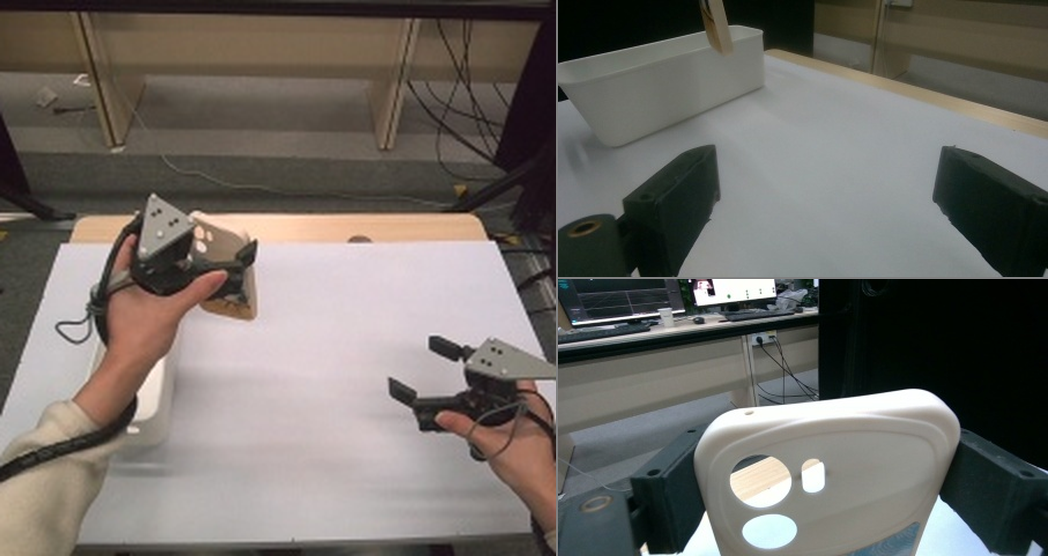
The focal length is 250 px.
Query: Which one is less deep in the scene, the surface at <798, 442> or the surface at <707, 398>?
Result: surface at <798, 442>
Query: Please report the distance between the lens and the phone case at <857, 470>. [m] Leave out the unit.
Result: 0.078
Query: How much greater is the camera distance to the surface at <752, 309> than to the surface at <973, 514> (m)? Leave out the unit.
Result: 1.744
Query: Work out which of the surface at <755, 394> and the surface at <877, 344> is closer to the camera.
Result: surface at <877, 344>
